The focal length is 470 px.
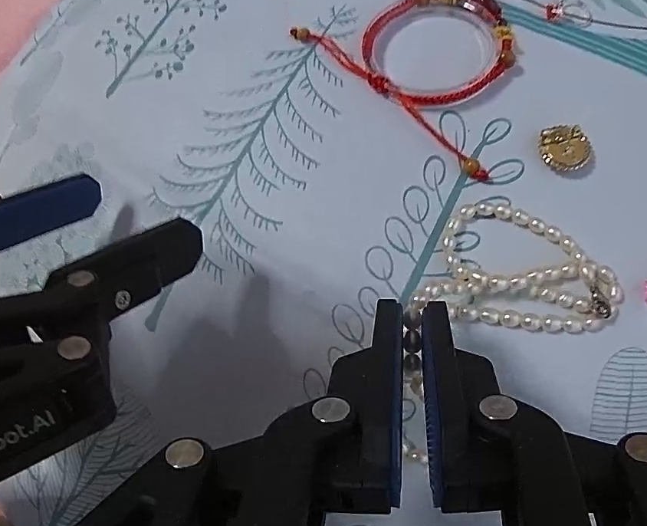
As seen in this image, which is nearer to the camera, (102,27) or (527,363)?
(527,363)

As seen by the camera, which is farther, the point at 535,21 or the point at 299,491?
the point at 535,21

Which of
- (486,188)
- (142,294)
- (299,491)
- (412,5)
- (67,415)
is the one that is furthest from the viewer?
(412,5)

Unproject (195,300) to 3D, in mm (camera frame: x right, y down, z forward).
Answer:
(-49, 15, 175)

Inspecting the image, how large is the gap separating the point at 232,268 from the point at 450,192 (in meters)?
0.08

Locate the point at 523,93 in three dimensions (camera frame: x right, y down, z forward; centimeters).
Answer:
(7.7, -6.6, 16.4)

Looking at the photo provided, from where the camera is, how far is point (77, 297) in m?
0.10

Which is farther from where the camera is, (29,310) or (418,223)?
(418,223)

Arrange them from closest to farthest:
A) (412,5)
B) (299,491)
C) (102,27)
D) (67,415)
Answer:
(299,491)
(67,415)
(412,5)
(102,27)

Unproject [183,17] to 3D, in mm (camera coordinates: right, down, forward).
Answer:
(-82, -130, 226)

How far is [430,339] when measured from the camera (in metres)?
0.11

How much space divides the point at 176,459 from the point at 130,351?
0.382 feet

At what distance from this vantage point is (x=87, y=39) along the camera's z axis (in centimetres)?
24.7

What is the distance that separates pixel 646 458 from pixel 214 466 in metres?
0.07

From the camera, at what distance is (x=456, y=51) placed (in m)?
0.18

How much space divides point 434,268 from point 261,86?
110 millimetres

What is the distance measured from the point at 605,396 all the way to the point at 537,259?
2.05 inches

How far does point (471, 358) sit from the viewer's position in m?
0.10

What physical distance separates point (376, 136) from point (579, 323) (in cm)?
10.1

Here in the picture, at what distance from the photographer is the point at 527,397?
13.6 centimetres

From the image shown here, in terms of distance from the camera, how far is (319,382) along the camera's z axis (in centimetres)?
15.6

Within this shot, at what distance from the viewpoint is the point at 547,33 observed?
0.17 metres

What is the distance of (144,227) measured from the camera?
0.19m
